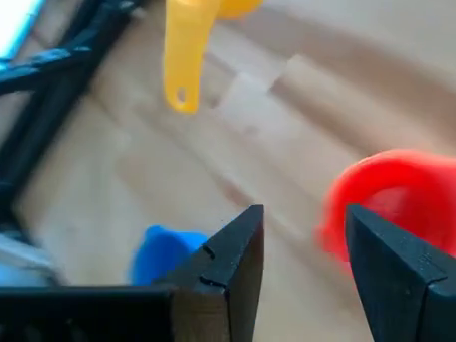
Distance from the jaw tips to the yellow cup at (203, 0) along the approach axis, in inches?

4.4

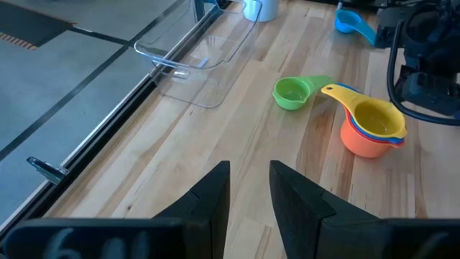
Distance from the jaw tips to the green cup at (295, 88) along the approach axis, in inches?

14.1

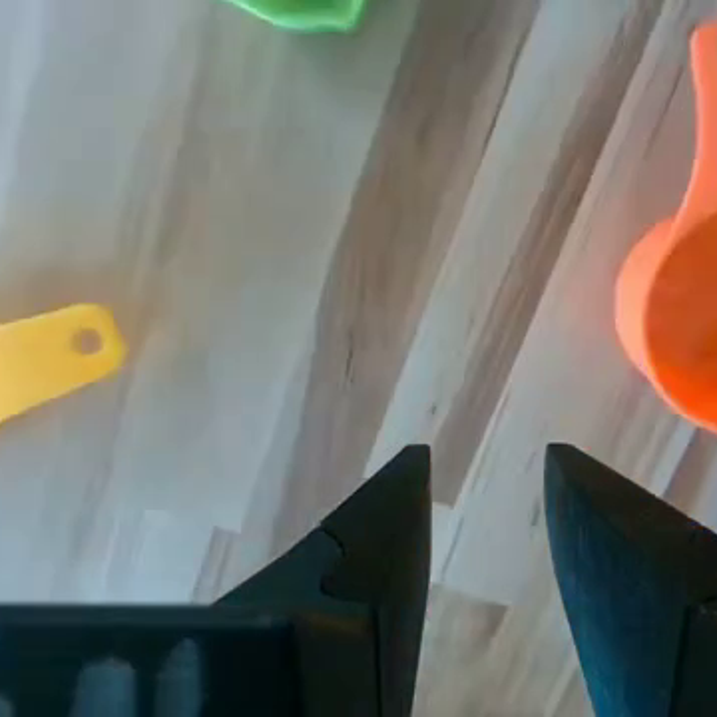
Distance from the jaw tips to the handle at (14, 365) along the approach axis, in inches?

5.1

